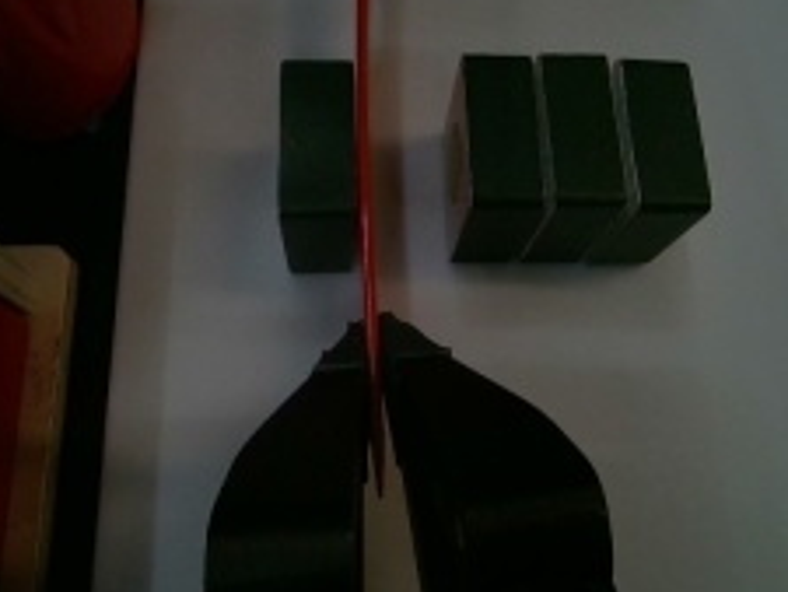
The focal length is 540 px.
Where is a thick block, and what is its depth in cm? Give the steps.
Location: (316, 187)
Edges: (281, 166), (355, 166)
Size in pixels = 355 - 281 = 74 px
Physical size: about 1.8 cm
Distance = focal length * physical size / size in pixels = 540 * 1.8 / 74 = 13.1 cm
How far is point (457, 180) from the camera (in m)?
0.152
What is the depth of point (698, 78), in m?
0.183
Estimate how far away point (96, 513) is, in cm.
14.3
